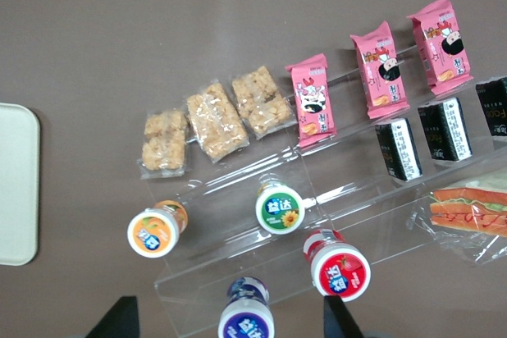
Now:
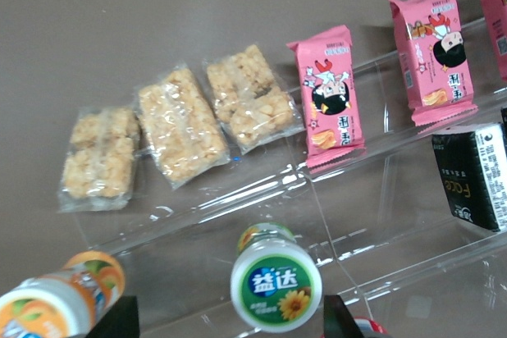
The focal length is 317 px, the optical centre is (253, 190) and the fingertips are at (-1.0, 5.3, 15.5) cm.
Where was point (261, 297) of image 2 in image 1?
[272, 214]
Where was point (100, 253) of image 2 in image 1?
[173, 201]
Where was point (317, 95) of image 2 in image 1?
[304, 100]
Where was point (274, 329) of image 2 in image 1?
[279, 232]
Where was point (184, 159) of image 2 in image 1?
[220, 143]
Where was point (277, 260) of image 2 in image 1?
[280, 194]
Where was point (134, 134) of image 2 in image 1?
[184, 127]
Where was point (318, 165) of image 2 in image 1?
[306, 145]
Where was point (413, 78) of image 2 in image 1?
[367, 88]
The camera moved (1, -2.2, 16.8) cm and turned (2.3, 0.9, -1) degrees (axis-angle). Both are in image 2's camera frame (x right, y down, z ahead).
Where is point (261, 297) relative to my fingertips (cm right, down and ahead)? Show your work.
Same point in image 1: (272, 214)
Lens distortion: small
With the camera's turn undone = (272, 214) rotated by (-2.3, -0.9, 1) degrees = (267, 227)
Shift in y = 227 - 297 = -70 px
Pixels from centre = 227 - 190 = 37 px
Depth = (focal length * move down - pixels from centre * move ahead) / shift = (317 * (-2.2) - 37 * 16.8) / (-70) = (-697.4 - 621.6) / (-70) = -1319 / (-70) = 18.8 cm
Right of the camera = (x - centre x) * depth / focal length = (261 - 253) * 18.8 / 317 = 0.5 cm
Down from the camera = (y - centre y) * depth / focal length = (297 - 190) * 18.8 / 317 = 6.3 cm
Offset = (right, down, depth) - fingertips = (0.5, 6.3, 18.8) - (-1.0, 5.3, 15.5) = (1.5, 1.0, 3.3) cm
Would the fingertips close on that exact spot? no
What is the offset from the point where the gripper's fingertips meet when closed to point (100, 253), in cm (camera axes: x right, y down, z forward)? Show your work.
Same point in image 1: (173, 201)
Lens distortion: small
With the camera's turn undone = (173, 201) rotated by (-2.3, -0.9, 1) degrees = (167, 212)
Shift in x = 167 - 100 = 67 px
Pixels from centre = 167 - 253 = -86 px
Depth = (focal length * move right - pixels from centre * move ahead) / shift = (317 * 1 - (-86) * 16.8) / 67 = (317 - (-1444.8)) / 67 = 1761.8 / 67 = 26.3 cm
Right of the camera: about -12.8 cm
Down from the camera: about 5.4 cm
Offset = (right, down, depth) - fingertips = (-12.8, 5.4, 26.3) - (-1.0, 5.3, 15.5) = (-11.8, 0.1, 10.8) cm
Would the fingertips close on that exact spot? no
